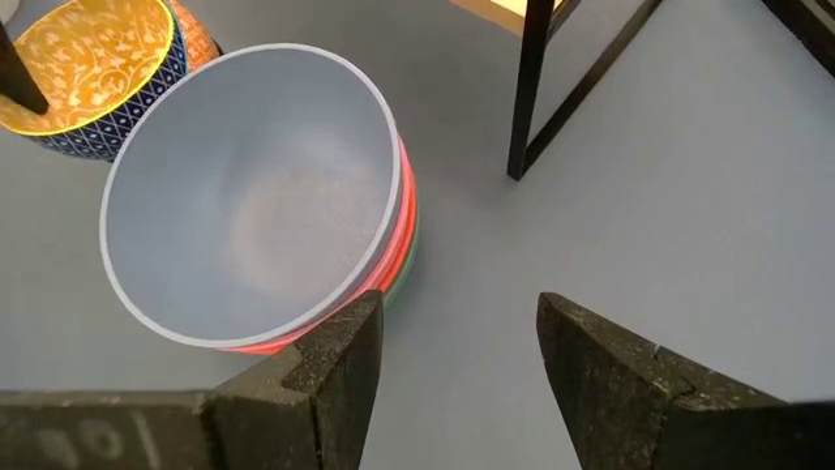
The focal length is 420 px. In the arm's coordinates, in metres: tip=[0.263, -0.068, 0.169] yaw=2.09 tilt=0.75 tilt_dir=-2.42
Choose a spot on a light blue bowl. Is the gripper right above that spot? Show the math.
Light blue bowl: pixel (249, 196)
Spot straight below the gripper: (489, 368)
Offset right in the image ~ -0.138 m
Offset up in the image ~ 0.096 m
Image right, in the arm's axes = (cos(yaw), sin(yaw)) = (cos(2.09), sin(2.09)) = (-0.496, 0.868)
Image up, in the arm's axes = (-sin(yaw), cos(yaw)) = (-0.868, -0.496)
Move = offset right * image right + offset up * image up = -0.138 * (-0.496, 0.868) + 0.096 * (-0.868, -0.496) = (-0.015, -0.167) m
Goal = tip + move = (0.263, -0.068) + (-0.015, -0.167) = (0.248, -0.235) m
Distance to move = sqrt((-0.015)**2 + (-0.167)**2) = 0.168 m
Lined up (within 0.02 m)? 0.168 >= 0.02, so no
